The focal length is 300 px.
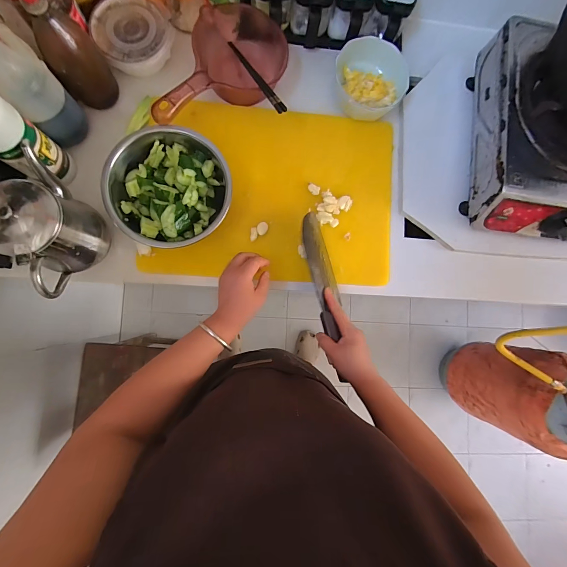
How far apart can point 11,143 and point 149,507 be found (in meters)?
0.49

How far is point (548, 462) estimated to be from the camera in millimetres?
1474

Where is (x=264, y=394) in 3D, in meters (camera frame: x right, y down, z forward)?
(-0.023, 0.133, 0.358)

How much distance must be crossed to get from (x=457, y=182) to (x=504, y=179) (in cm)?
11.2

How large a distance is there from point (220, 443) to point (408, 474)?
6.51 inches

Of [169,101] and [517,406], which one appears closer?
[169,101]

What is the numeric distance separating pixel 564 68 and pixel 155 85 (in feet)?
2.23

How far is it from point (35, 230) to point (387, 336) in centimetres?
133.9

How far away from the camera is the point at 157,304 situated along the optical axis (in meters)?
1.29

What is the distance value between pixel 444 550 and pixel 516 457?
1.71 meters

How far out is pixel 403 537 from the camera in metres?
0.20

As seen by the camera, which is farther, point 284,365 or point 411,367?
point 411,367

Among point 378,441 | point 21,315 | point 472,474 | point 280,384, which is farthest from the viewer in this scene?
point 472,474

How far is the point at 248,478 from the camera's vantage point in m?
0.23

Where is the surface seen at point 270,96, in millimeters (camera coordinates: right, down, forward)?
(-22, -314, 498)

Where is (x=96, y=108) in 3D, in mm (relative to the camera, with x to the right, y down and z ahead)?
(-346, -324, 550)

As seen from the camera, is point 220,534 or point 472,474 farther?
point 472,474

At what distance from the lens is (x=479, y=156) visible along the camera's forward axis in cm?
56.1

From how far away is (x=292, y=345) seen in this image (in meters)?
1.36

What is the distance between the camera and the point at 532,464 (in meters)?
1.49

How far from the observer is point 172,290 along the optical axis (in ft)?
4.34

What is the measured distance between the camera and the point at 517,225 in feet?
1.84

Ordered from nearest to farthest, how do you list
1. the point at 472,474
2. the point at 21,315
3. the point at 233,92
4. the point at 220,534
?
1. the point at 220,534
2. the point at 233,92
3. the point at 21,315
4. the point at 472,474
